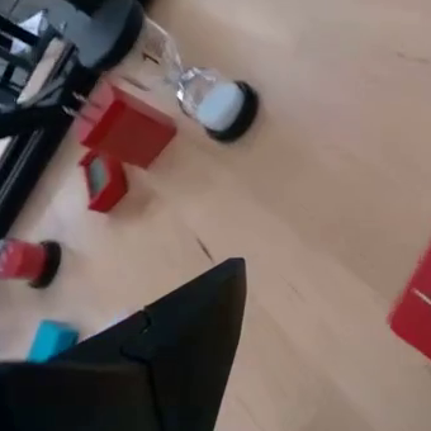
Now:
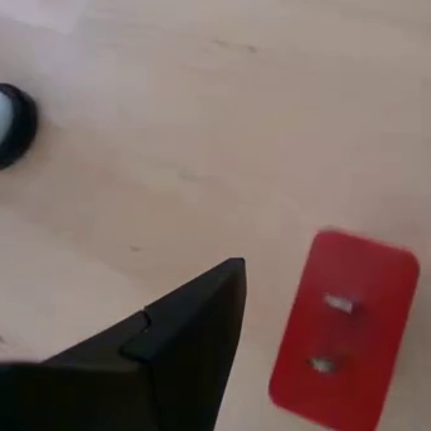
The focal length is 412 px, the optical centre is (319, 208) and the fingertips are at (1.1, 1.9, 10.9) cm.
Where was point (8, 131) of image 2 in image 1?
[238, 115]
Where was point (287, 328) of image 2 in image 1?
[413, 279]
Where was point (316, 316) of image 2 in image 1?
out of view
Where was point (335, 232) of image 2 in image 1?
out of view
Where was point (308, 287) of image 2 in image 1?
out of view
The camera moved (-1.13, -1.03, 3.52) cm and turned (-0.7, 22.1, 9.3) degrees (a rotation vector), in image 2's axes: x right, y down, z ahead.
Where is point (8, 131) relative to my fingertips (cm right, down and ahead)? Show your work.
In image 1: (238, 115)
Lens distortion: small, but the point shifts too little to triangulate reliably
Depth by eye ≈ 20.0 cm
Right of the camera ≈ -15.3 cm
Down from the camera ≈ -3.8 cm
Offset = (right, down, depth) - fingertips = (-15.3, -3.8, 20.0) - (1.1, 1.9, 10.9) = (-16.4, -5.7, 9.1) cm
Would closing now pinch that exact spot? no
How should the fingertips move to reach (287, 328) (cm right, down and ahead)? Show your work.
In image 1: (413, 279)
Lens distortion: small
Corrected for the turn = (413, 279) rotated by (0.7, -22.1, -9.3) degrees = (262, 270)
Disparity in y = 270 - 328 = -58 px
Pixels from centre = 270 - 208 = 62 px
Depth = (focal length * move down - pixels from centre * move ahead) / disparity = (412 * (-1.03) - 62 * 3.52) / (-58) = (-424.36 - 218.24) / (-58) = -642.6 / (-58) = 11.1 cm
Right of the camera = (x - centre x) * depth / focal length = (287 - 319) * 11.1 / 412 = -0.9 cm
Down from the camera = (y - centre y) * depth / focal length = (328 - 208) * 11.1 / 412 = 3.2 cm
Offset = (right, down, depth) - fingertips = (-0.9, 3.2, 11.1) - (1.1, 1.9, 10.9) = (-2.0, 1.3, 0.2) cm
Would closing now pinch that exact spot? maybe
